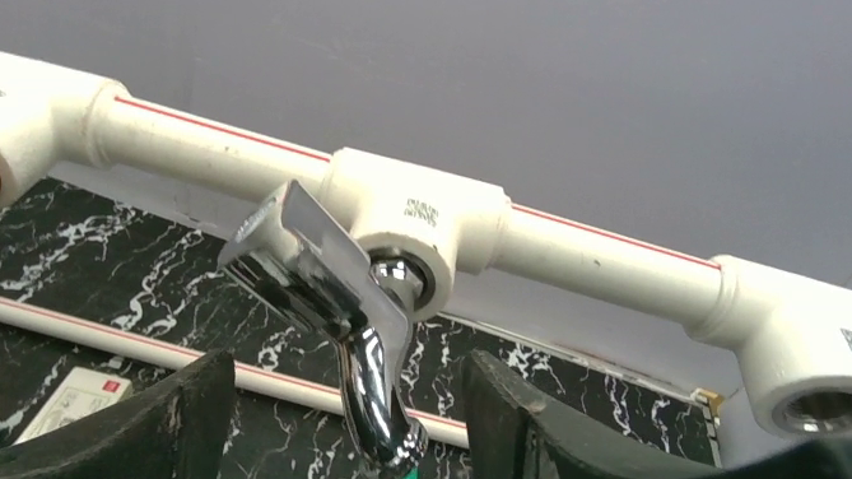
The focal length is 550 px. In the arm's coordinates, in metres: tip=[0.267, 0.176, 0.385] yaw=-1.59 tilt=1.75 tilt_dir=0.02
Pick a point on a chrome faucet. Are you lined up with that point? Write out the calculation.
Chrome faucet: at (293, 259)
Spot straight below the gripper: (346, 361)
Offset right in the picture ≈ -0.017 m
Offset up in the picture ≈ 0.000 m
Picture right, in the arm's axes = (cos(yaw), sin(yaw)) = (cos(-1.59), sin(-1.59)) = (-0.019, -1.000)
Picture up, in the arm's axes = (-sin(yaw), cos(yaw)) = (1.000, -0.019)
Move = offset right · picture right + offset up · picture up = -0.017 · (-0.019, -1.000) + 0.000 · (1.000, -0.019) = (0.000, 0.017) m
Target = tip + move = (0.267, 0.176) + (0.000, 0.017) = (0.267, 0.193) m
Distance to move = √(0.000² + 0.017²) = 0.017 m
Lined up (within 0.02 m)? 0.017 < 0.02, so yes
